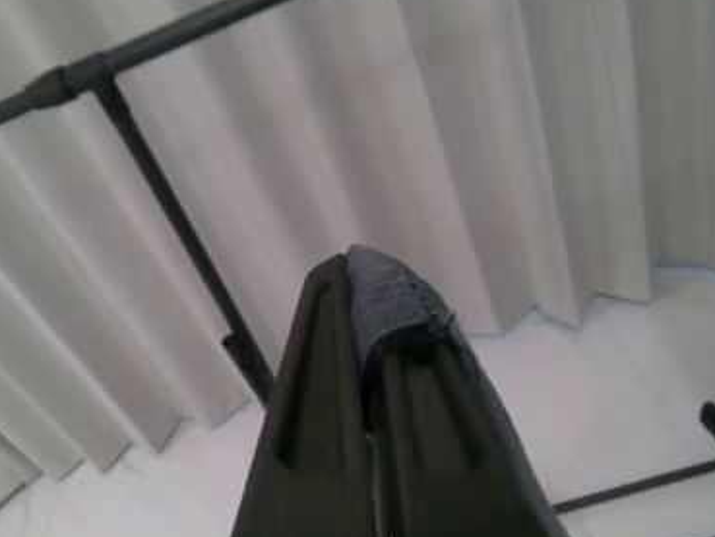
1. How far are point (429, 80) and point (712, 6) from each other in metres?
0.55 m
2. Give the 3D distance separating point (615, 111) and point (140, 22). I need it in metres.
0.97 m
3. Determine whether point (140, 22) or point (80, 305) is closer to the camera.
point (140, 22)
4. Point (514, 185) is how far from the camera in metres?
1.48 m
5. is point (173, 363) nearer to camera compared to point (429, 80)
Reply YES or NO.
NO
6. What's the depth of point (712, 6) in this frame in metres?
1.29 m
